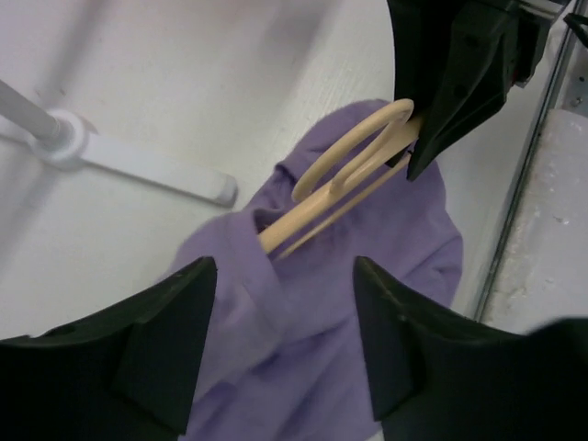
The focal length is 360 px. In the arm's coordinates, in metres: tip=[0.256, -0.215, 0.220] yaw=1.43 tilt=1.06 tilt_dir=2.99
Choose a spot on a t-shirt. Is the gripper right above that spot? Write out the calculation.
T-shirt: pixel (282, 377)
Going straight down, the gripper lands at: (287, 278)
Error right in the picture ≈ -0.004 m
Error up in the picture ≈ -0.082 m
Picture right, in the arm's axes = (cos(yaw), sin(yaw)) = (cos(1.43), sin(1.43)) = (0.140, 0.990)
Picture up, in the arm's axes = (-sin(yaw), cos(yaw)) = (-0.990, 0.140)
Move = error right × picture right + error up × picture up = -0.004 × (0.140, 0.990) + (-0.082) × (-0.990, 0.140) = (0.081, -0.015) m
Goal = tip + move = (0.256, -0.215) + (0.081, -0.015) = (0.337, -0.230) m
Length of the move = √(0.081² + (-0.015)²) = 0.082 m
Lined up (within 0.02 m)? 0.082 ≥ 0.02, so no
